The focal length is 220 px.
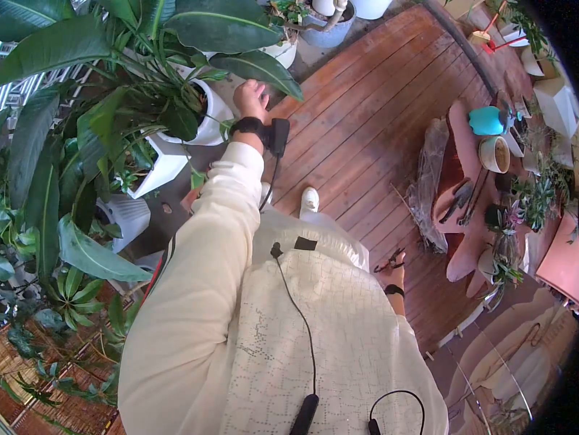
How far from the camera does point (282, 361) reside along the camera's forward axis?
168 mm

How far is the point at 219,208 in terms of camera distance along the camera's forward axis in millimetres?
270

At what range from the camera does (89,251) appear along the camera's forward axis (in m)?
0.29

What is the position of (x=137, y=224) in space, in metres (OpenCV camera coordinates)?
(-0.989, 0.046, 1.210)

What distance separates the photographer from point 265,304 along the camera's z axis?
0.728 feet

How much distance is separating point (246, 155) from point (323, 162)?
103.0 centimetres

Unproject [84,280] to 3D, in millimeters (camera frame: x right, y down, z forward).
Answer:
(-733, 234, 522)

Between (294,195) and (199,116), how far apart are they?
0.74 metres

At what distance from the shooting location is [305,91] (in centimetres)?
120.7

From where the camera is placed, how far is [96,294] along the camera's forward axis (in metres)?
0.56

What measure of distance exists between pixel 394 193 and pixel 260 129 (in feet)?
3.91

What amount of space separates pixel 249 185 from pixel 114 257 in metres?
0.30

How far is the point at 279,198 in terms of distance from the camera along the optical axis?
1338 millimetres

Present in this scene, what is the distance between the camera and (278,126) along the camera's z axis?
1.222 ft

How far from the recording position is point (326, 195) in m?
1.34

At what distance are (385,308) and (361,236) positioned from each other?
111.9 cm

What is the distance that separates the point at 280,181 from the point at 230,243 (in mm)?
1081

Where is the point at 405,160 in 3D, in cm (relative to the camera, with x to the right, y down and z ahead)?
(74.9, -35.4, 124.9)
